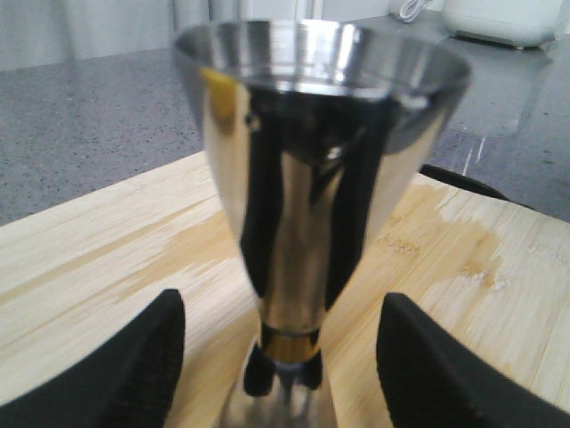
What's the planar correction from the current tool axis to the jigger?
right 0 centimetres, up 6 centimetres
